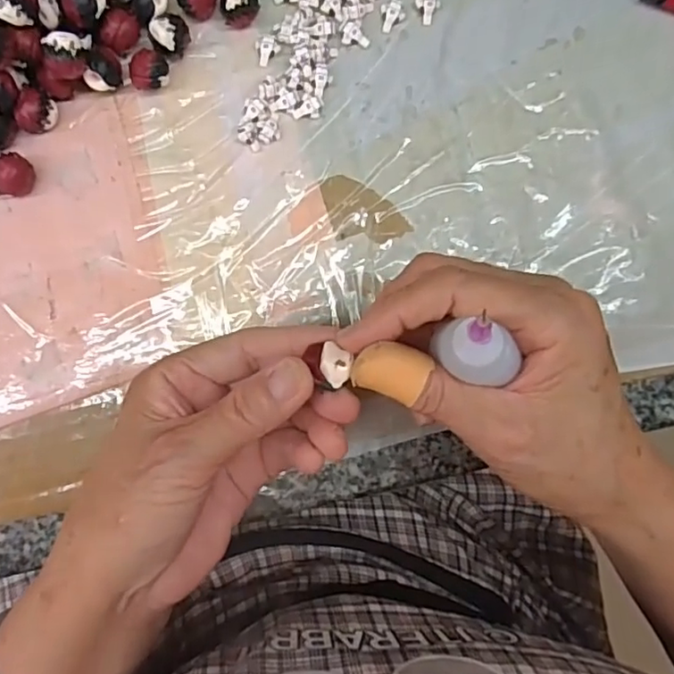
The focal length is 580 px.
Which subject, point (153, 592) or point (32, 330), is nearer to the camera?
point (153, 592)

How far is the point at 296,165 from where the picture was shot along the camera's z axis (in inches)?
11.55

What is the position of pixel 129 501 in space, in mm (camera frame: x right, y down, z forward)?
(-73, 57, 200)

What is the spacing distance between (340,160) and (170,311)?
0.381ft

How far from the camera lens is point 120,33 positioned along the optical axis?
0.879 ft

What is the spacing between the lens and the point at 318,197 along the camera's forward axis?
11.60 inches

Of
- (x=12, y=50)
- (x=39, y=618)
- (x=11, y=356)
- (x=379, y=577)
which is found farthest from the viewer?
(x=379, y=577)

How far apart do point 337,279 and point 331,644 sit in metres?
0.161

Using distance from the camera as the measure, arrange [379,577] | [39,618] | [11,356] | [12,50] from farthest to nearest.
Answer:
[379,577] > [11,356] > [12,50] > [39,618]

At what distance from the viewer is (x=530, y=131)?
314 millimetres

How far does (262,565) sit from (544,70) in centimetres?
31.1

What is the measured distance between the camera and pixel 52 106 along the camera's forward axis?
26.9 cm

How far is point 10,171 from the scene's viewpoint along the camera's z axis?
0.848 ft

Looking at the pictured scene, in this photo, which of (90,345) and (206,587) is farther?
(206,587)

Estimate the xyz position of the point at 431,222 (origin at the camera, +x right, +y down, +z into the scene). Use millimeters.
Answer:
(48, -60, 304)

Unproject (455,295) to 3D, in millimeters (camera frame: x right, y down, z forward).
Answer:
(40, -14, 203)

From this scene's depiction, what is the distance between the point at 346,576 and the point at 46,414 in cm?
17.6

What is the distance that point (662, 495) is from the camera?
0.754 ft

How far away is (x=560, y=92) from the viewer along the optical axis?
0.316m

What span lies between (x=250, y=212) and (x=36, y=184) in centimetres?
10.8

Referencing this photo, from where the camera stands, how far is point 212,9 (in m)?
0.287

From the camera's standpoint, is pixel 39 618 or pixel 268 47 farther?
pixel 268 47

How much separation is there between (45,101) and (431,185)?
0.646 ft
